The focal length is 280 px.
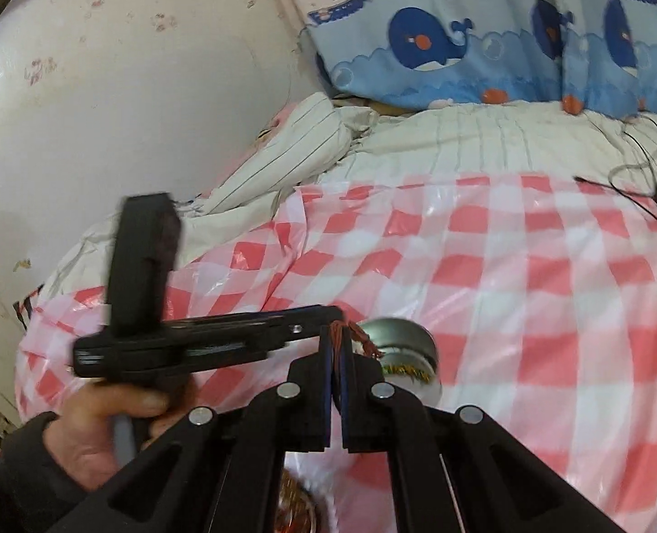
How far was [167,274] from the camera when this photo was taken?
155 mm

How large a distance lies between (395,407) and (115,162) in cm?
91.8

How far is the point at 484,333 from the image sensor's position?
0.754 ft

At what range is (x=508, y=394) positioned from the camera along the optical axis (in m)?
0.170

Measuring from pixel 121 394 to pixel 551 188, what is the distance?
0.552 metres

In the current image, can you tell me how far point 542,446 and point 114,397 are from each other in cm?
27.2

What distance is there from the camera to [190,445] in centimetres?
5.4

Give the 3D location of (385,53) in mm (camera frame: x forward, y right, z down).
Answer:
(677, 174, -668)

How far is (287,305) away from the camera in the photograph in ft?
1.131

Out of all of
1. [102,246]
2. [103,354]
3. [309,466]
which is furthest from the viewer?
[102,246]

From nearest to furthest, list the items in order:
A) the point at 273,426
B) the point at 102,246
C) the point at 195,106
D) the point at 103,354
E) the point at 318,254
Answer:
1. the point at 273,426
2. the point at 103,354
3. the point at 318,254
4. the point at 102,246
5. the point at 195,106

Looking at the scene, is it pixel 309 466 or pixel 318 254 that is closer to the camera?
pixel 309 466

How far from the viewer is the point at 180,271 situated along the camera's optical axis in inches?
16.82

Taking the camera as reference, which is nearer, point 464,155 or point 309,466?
point 309,466

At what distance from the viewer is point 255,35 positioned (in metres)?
0.860

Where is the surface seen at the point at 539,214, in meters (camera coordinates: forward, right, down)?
(0.310, 0.296, -0.074)

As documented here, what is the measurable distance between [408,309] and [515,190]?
27.1 cm

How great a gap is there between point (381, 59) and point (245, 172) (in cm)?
56.0

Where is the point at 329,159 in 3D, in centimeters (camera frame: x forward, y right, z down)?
(71.6, 0.3, -28.8)

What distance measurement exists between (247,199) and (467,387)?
1.990 ft

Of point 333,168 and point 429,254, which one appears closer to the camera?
point 429,254

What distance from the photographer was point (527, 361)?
0.183m

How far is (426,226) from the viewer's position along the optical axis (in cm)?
39.5
